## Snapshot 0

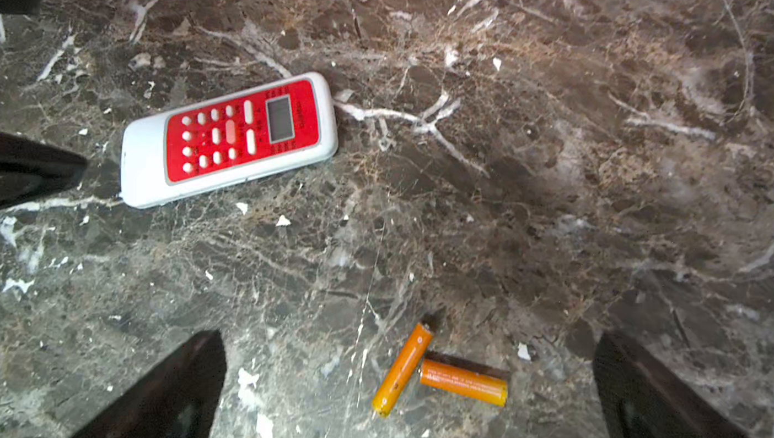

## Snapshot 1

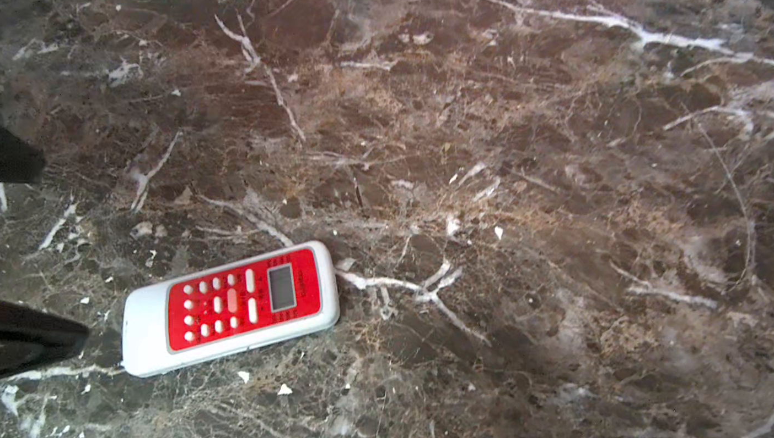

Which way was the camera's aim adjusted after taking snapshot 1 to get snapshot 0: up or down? down
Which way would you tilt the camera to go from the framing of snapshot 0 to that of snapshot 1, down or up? up
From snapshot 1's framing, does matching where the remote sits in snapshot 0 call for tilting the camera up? no
